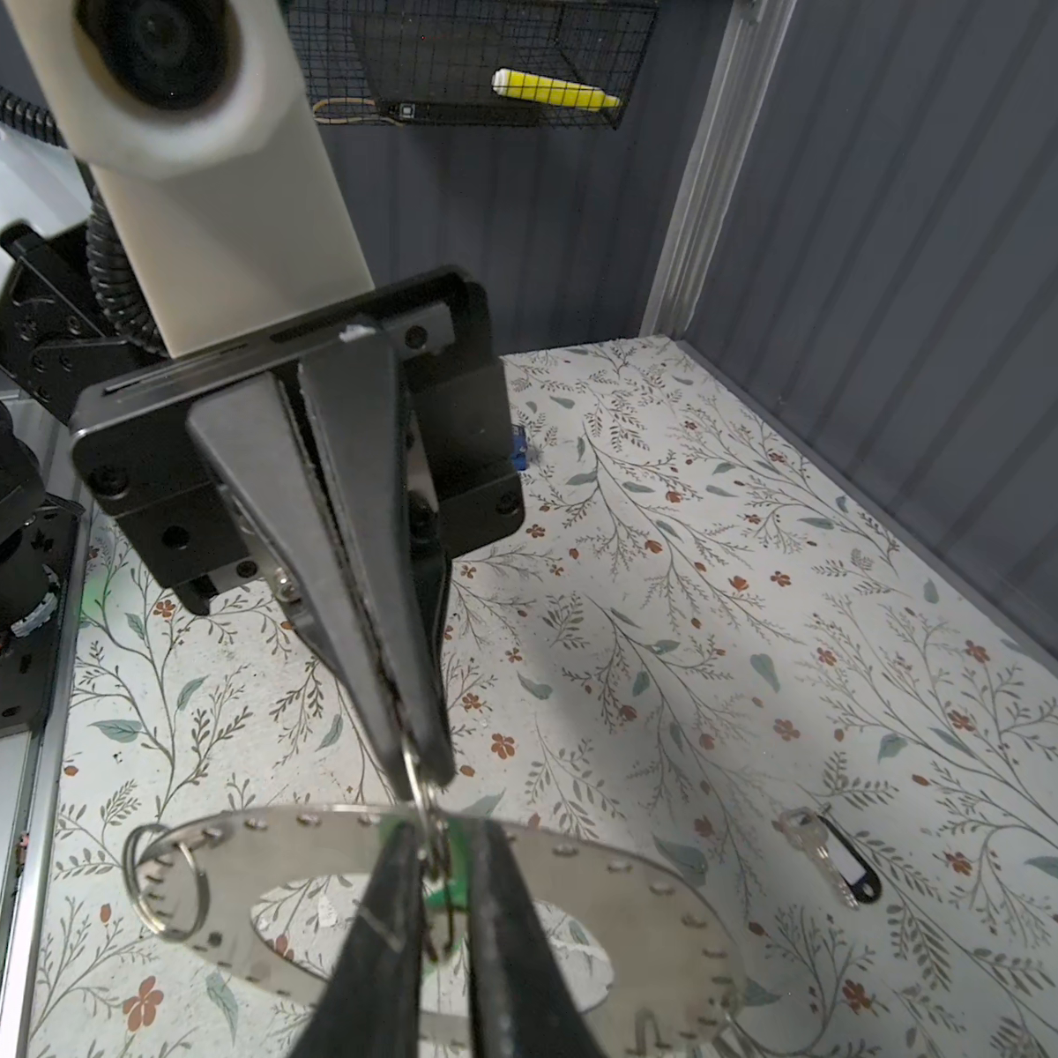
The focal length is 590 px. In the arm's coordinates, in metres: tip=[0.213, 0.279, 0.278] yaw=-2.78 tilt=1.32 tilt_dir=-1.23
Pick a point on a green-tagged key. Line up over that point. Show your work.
Green-tagged key: pixel (458, 838)
Going straight down, the gripper lands at: (441, 854)
Gap right in the picture: about 0.002 m
Gap up in the picture: about 0.000 m
Picture right, in the arm's axes = (cos(yaw), sin(yaw)) = (cos(-2.78), sin(-2.78)) = (-0.935, -0.354)
Picture up, in the arm's axes = (-sin(yaw), cos(yaw)) = (0.354, -0.935)
Move = gap right * picture right + gap up * picture up = 0.002 * (-0.935, -0.354) + 0.000 * (0.354, -0.935) = (-0.002, -0.001) m
Goal = tip + move = (0.213, 0.279) + (-0.002, -0.001) = (0.211, 0.278) m
Length of the move = sqrt((-0.002)^2 + (-0.001)^2) = 0.002 m
Lined up before moving (within 0.02 m)? 0.002 < 0.02, so yes
